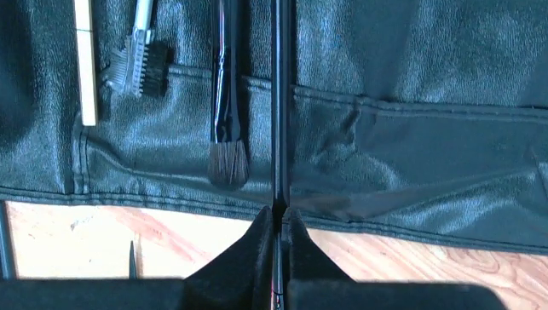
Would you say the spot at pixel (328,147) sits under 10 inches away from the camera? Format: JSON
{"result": true}
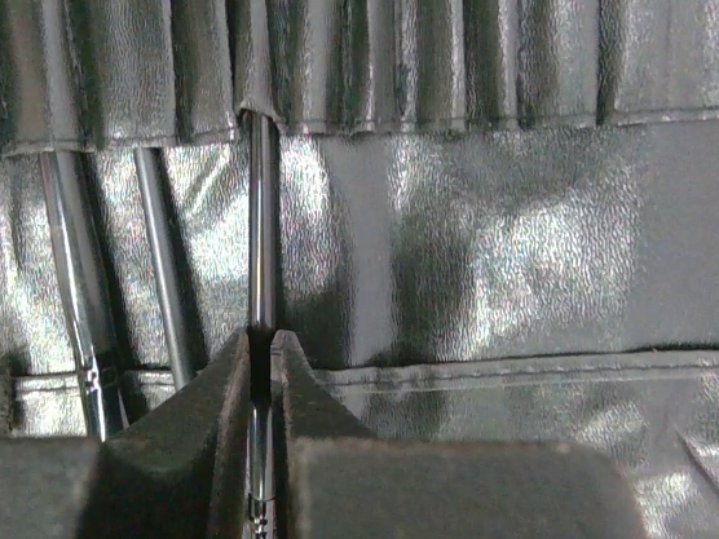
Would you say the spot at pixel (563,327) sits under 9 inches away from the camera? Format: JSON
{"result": true}
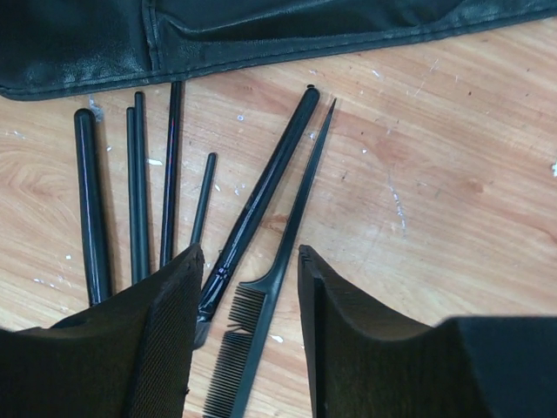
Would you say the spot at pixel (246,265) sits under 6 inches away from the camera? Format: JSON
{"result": false}
